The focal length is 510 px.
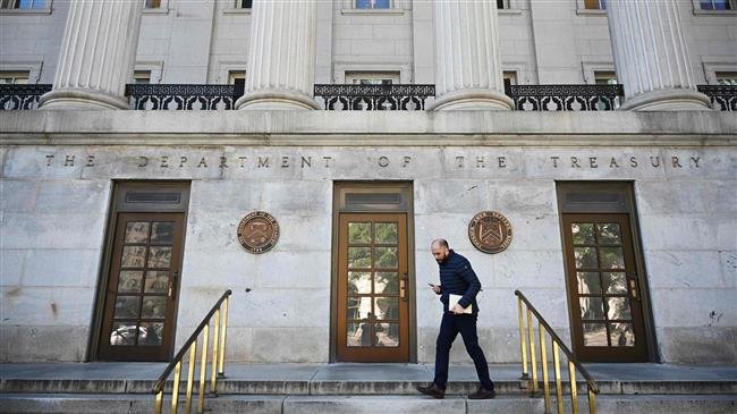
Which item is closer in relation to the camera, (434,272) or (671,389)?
(671,389)

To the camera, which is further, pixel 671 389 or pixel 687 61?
pixel 687 61

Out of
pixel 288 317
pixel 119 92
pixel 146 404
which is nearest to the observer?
pixel 146 404

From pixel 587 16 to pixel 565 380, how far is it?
1443cm

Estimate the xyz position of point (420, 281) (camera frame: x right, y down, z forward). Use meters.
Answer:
(0.88, 1.27, 8.69)

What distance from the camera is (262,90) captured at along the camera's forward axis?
9.65 metres

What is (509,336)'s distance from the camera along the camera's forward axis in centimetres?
841

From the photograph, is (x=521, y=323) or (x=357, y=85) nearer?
(x=521, y=323)

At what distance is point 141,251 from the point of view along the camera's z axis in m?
9.12

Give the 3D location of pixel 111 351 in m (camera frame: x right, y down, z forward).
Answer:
(-4.36, 2.45, 8.66)

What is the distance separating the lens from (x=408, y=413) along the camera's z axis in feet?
18.9

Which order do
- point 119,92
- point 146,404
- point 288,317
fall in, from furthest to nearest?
point 119,92, point 288,317, point 146,404

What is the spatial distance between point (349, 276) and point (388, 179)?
1.84 metres

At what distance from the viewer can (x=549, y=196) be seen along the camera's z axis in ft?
29.7

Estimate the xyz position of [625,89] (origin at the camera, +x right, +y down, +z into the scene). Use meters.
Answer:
(5.14, -2.36, 10.20)

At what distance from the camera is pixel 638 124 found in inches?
362

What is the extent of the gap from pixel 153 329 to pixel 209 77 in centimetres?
1011

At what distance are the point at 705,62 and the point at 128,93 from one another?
17258mm

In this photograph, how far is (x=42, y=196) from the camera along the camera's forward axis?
911 centimetres

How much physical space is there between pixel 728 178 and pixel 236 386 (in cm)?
898

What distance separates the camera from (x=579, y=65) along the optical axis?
1667cm

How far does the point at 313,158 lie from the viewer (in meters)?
9.26

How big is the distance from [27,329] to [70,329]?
0.73 m
